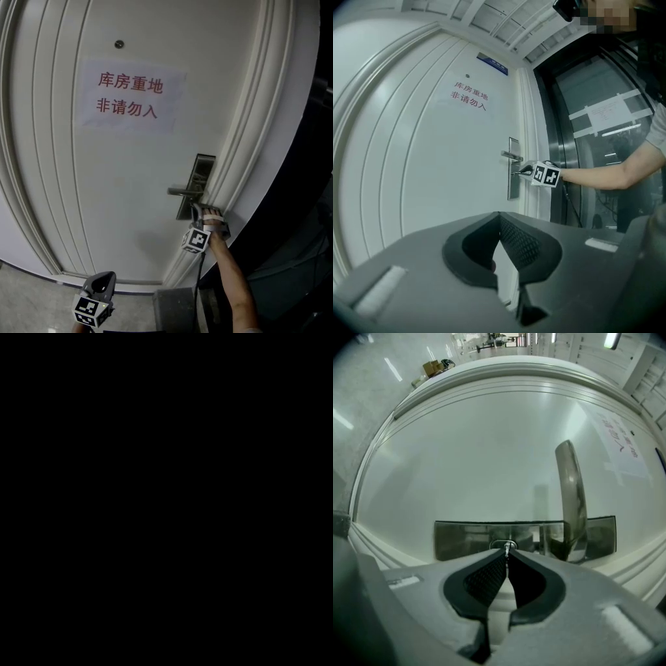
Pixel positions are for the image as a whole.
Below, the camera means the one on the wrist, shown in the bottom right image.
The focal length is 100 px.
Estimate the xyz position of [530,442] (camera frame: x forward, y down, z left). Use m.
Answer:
(0.164, -0.110, -0.058)

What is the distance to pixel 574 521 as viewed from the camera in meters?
0.07

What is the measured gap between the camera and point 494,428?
0.617 ft

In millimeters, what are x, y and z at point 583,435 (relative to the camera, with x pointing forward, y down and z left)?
(151, -146, -186)

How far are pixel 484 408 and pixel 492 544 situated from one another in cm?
33.7

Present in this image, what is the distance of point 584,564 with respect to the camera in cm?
9.6

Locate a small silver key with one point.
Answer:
[506, 548]

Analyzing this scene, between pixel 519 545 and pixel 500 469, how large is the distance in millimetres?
122

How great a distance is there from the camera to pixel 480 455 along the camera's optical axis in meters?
0.17

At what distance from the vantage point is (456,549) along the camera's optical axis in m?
0.13

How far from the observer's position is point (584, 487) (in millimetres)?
127

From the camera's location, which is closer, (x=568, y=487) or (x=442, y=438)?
(x=568, y=487)

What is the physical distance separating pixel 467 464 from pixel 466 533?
0.396 feet

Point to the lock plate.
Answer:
[463,537]

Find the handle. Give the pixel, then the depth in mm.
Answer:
[572,496], 79 mm

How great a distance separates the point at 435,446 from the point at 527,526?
0.27 metres

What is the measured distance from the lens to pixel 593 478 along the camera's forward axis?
0.13 m

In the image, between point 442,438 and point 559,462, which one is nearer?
point 559,462

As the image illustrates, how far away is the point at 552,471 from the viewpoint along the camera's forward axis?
14.3cm

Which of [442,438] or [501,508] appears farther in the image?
[442,438]
